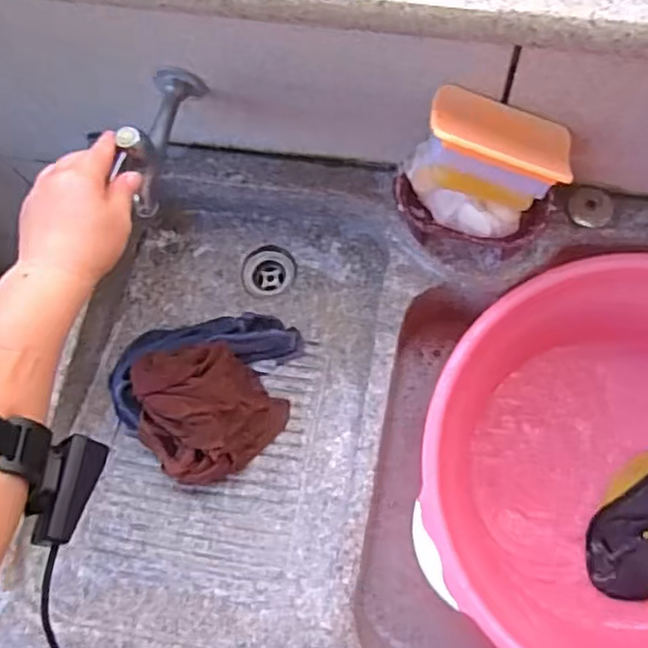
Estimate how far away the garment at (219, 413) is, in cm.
65.4
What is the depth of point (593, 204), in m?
0.668
